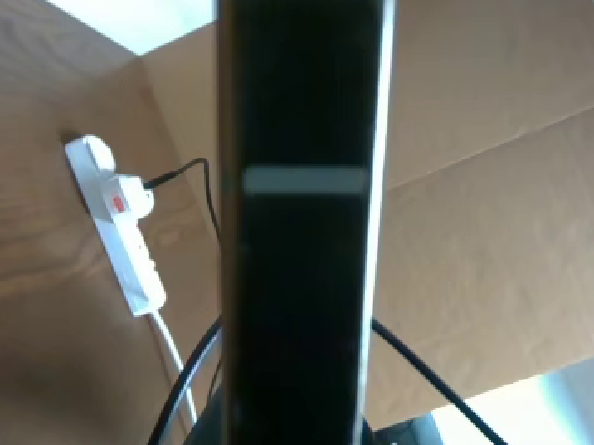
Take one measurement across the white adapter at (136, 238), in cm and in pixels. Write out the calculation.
Physical size: about 20.1 cm
Opposite edges: (93, 137), (163, 302)
Apparent size = sqrt((163 - 93)^2 + (302 - 137)^2) = 179 px
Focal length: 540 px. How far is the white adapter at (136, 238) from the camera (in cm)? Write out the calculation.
Depth = focal length * physical size / apparent size = 540 * 20.1 / 179 = 60.6 cm
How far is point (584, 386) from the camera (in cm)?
327.7
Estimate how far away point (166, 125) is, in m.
1.01
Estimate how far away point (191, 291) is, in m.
0.80
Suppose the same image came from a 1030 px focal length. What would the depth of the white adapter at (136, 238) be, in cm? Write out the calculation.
Depth = focal length * physical size / apparent size = 1030 * 20.1 / 179 = 115.7 cm
